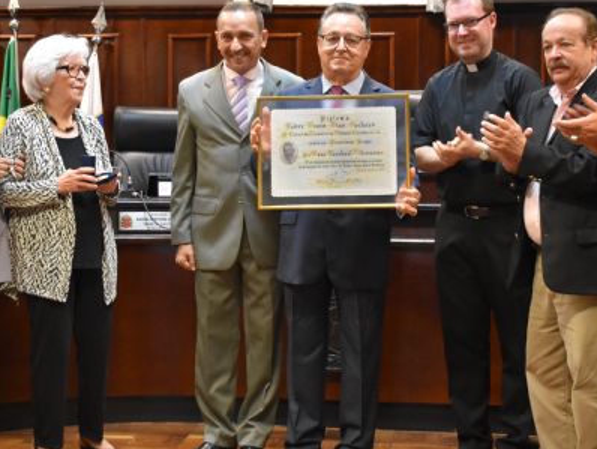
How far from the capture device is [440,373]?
4.61m

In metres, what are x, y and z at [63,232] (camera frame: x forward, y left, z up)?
(3.81, 0.77, -0.02)

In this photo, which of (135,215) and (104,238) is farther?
(135,215)

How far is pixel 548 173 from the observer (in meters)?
3.15

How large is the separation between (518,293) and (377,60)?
4995 millimetres

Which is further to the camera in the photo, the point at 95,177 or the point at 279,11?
the point at 279,11

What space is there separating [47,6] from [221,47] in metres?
5.05

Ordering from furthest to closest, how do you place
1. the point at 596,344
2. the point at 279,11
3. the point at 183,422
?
1. the point at 279,11
2. the point at 183,422
3. the point at 596,344

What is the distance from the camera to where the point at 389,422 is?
466 centimetres

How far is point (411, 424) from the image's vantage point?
4655 mm

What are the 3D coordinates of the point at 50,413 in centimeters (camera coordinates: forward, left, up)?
(392, 83, -63)

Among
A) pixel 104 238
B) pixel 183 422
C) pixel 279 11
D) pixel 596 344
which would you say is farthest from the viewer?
pixel 279 11

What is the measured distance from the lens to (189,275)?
4.75 m

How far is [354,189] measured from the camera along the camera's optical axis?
360cm

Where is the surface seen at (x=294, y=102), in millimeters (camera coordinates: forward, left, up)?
(3604, 12, 376)

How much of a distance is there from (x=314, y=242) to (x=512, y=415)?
0.84m

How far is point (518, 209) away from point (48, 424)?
170 centimetres

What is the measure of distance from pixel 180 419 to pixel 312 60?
416cm

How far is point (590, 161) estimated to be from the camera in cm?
314

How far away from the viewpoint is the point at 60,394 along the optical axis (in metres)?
3.94

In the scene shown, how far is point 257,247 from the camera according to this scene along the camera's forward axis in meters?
3.87

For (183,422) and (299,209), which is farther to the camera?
(183,422)

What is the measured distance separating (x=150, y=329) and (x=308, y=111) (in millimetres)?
1546
